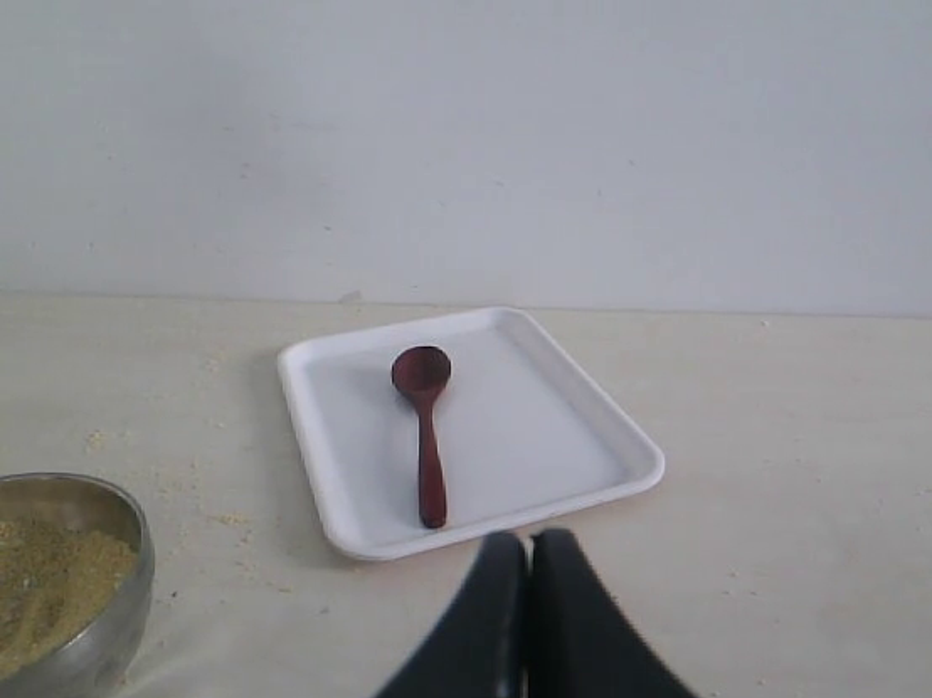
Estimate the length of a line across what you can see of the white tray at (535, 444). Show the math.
Actual span ≈ 19.5 cm
Edges: (304, 461), (596, 386)
Span in the image = √((596 − 304)² + (461 − 386)²) = 301 px
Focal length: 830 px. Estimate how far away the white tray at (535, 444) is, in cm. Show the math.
Distance = focal length × actual span / span in the image = 830 × 19.5 / 301 = 53.8 cm
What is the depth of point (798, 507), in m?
0.46
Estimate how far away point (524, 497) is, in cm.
47.0
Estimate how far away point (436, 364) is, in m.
0.58
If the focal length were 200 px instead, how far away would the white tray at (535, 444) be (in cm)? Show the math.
Distance = focal length × actual span / span in the image = 200 × 19.5 / 301 = 13.0 cm
